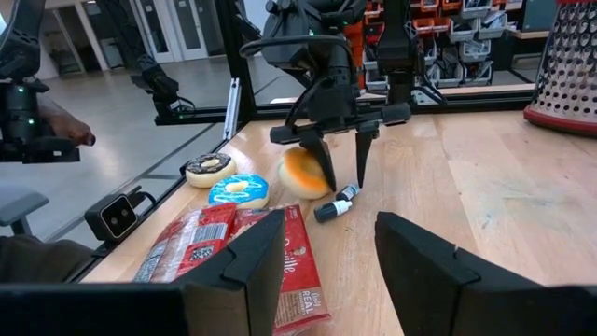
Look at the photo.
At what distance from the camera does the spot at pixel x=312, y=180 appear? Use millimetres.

398 millimetres

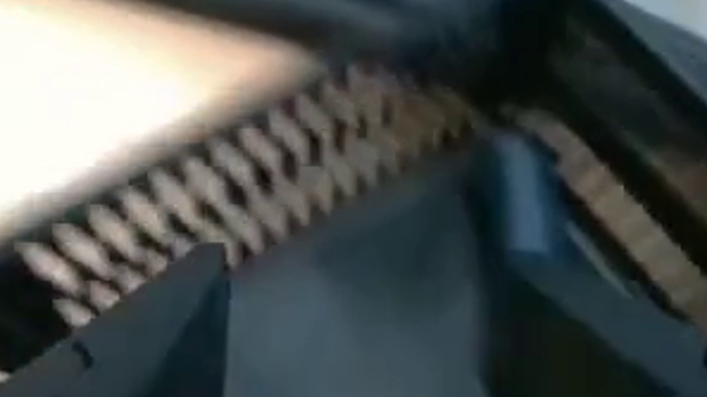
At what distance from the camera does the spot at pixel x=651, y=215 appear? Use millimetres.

193 millimetres

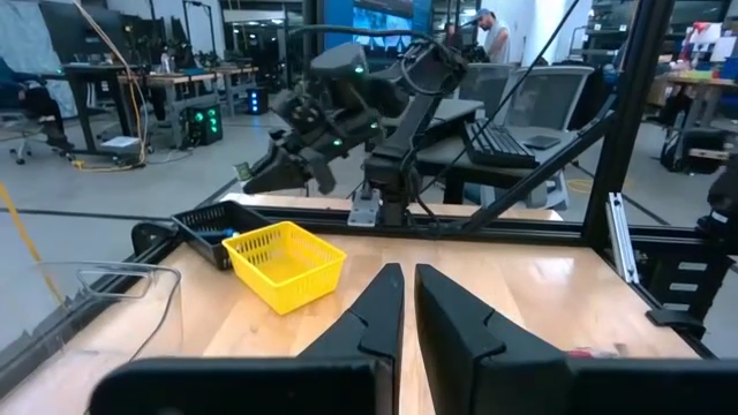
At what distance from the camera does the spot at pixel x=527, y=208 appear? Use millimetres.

852 millimetres

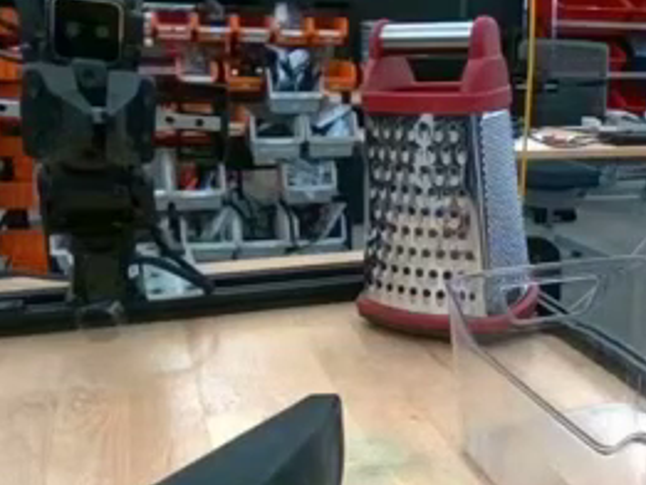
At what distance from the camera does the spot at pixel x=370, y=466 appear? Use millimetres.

476 millimetres

